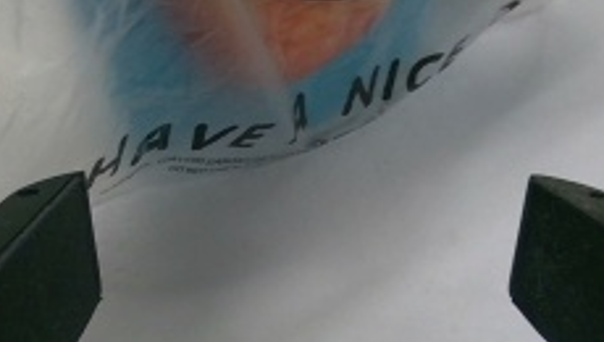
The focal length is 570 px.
> Order the spot at (458, 209) and the spot at (145, 319) by distance to the camera: which is closest? Answer in a sentence.
The nearer to the camera, of the spot at (458, 209) and the spot at (145, 319), is the spot at (145, 319).
> Depth to the spot at (227, 153), please. Use mm. Answer in a sentence.
The distance from the camera to the spot at (227, 153) comes out to 174 mm.
> In three-dimensional space, how far apart are the spot at (206, 64) and the spot at (329, 269)? Use mm. Answer in a sentence.
Going straight from the spot at (206, 64) to the spot at (329, 269) covers 71 mm.
> Guess how far the spot at (232, 182) is from the lens. Use mm. Answer in a sentence.
From where the picture was taken, the spot at (232, 182) is about 192 mm away.
> Estimate the distance between the camera and the spot at (544, 243). Use mm. Answer in a sentence.
The z-distance from the camera to the spot at (544, 243) is 101 mm.
> Roughly how far is the spot at (458, 209) from the spot at (227, 153) in the actual scene? Use mm. Answer in a sentence.
The 3D distance between the spot at (458, 209) and the spot at (227, 153) comes to 78 mm.
